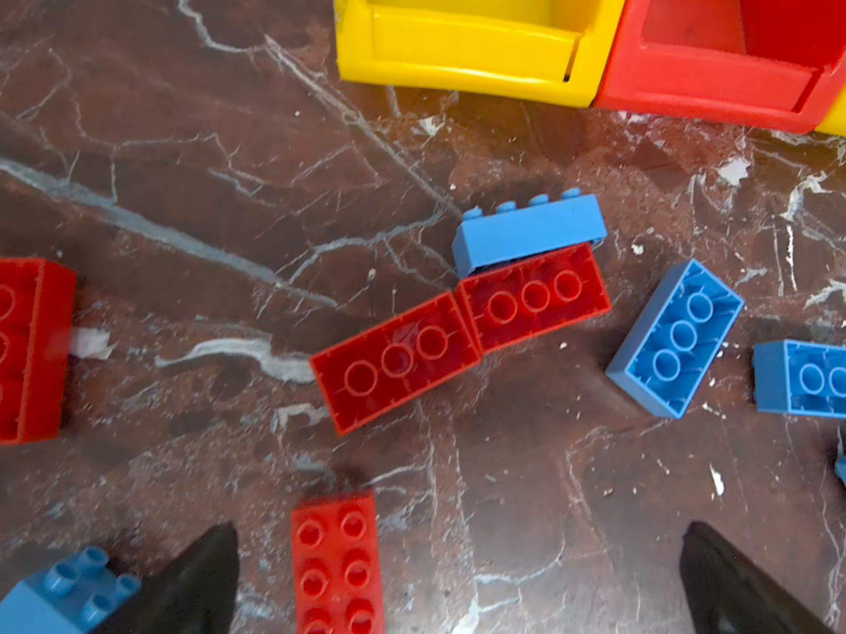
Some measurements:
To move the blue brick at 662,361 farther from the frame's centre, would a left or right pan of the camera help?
Left
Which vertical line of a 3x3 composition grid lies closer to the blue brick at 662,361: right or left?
Right
